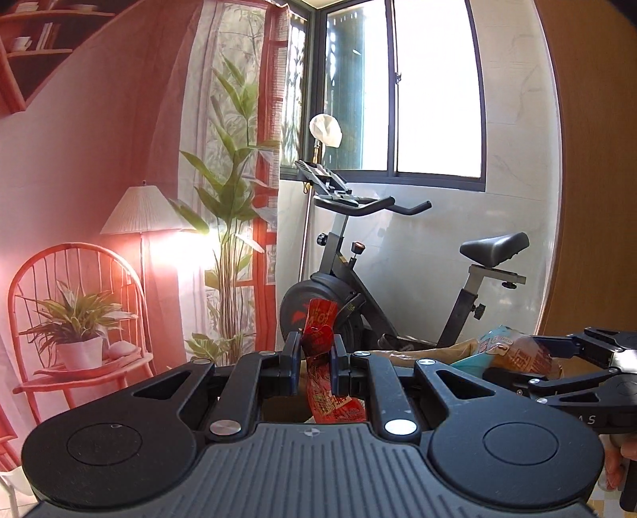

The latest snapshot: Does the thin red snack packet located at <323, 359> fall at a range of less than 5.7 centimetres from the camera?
no
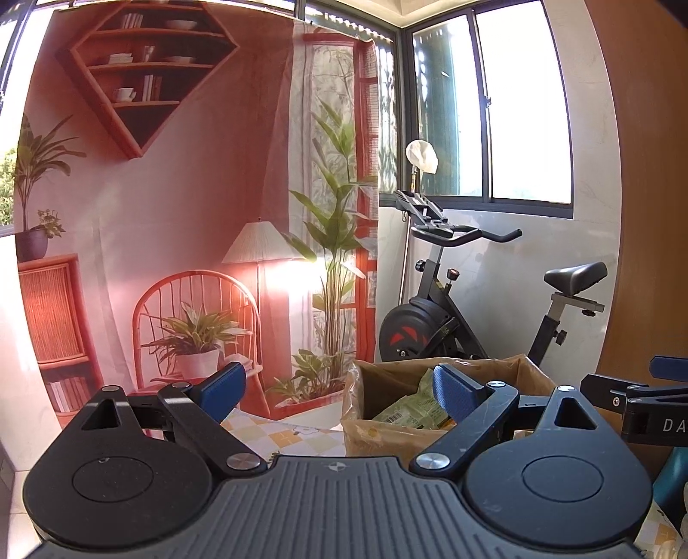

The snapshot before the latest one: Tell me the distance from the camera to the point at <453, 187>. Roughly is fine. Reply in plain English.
Close to 112 centimetres.
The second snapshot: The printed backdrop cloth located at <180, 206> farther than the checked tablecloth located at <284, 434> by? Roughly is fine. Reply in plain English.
About 14 centimetres.
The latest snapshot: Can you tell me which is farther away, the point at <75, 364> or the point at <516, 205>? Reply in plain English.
Probably the point at <516, 205>.
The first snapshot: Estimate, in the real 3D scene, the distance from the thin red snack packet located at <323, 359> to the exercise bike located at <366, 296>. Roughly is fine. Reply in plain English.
About 103 centimetres.
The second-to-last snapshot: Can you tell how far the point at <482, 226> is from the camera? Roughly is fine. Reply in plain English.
It's about 105 centimetres away.
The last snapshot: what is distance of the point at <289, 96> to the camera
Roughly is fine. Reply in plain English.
89 centimetres from the camera.
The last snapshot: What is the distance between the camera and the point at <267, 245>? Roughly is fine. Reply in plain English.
About 96 centimetres from the camera.
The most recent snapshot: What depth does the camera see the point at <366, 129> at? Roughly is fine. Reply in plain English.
I'd estimate 109 centimetres.
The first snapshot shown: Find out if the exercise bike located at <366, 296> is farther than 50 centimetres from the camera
yes
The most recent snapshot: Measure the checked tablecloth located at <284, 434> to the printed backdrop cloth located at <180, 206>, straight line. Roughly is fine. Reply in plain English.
~64 centimetres
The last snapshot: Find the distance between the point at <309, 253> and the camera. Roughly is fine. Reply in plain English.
The depth is 106 centimetres.
